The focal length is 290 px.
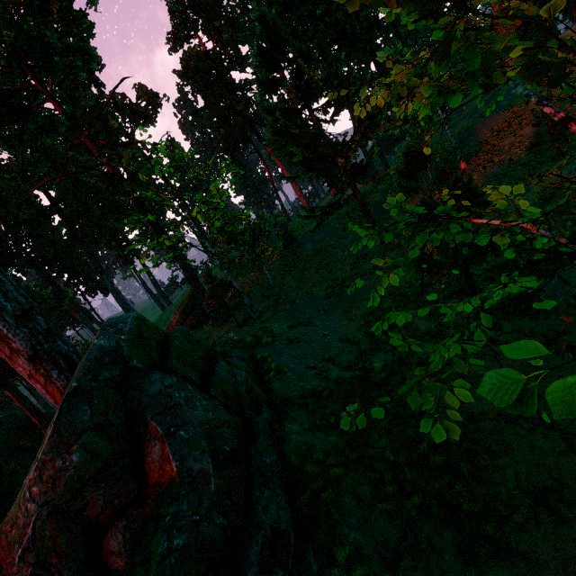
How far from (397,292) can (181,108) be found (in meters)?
70.5

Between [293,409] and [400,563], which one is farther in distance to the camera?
[293,409]

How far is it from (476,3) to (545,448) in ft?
22.5

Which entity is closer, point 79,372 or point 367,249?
point 79,372

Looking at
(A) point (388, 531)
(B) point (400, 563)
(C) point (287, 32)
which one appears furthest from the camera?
(C) point (287, 32)

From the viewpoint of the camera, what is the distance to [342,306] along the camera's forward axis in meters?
17.4

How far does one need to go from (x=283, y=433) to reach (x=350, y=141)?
18591mm

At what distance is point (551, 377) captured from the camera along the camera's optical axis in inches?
247

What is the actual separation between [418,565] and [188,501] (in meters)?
3.81

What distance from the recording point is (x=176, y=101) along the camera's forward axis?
6303 cm

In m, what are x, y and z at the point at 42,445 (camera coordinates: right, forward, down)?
(-4.48, 5.27, 2.89)

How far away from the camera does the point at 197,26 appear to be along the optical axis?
37.8 metres

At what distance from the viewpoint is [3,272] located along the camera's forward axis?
345 inches

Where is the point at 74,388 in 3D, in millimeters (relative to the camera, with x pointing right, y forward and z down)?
(-4363, 5879, 2048)

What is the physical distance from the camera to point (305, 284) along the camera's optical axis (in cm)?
2509

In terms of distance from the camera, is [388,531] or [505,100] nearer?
[388,531]

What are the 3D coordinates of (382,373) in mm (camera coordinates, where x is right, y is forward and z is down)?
(2801, 8578, 2560)

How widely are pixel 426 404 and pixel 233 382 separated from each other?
6.56 metres

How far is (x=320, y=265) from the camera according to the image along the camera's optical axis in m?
26.9

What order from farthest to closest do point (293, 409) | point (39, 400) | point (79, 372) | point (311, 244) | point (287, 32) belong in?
point (39, 400), point (311, 244), point (287, 32), point (293, 409), point (79, 372)

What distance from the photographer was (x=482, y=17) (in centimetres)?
360

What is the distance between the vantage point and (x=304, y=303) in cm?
1745

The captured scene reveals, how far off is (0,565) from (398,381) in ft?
28.8
